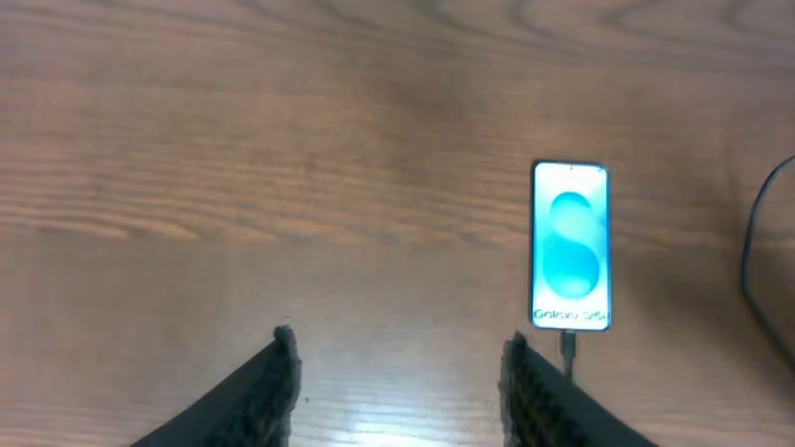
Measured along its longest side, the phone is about 16 cm.
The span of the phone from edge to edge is 8 cm.
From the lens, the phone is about 39 cm away.
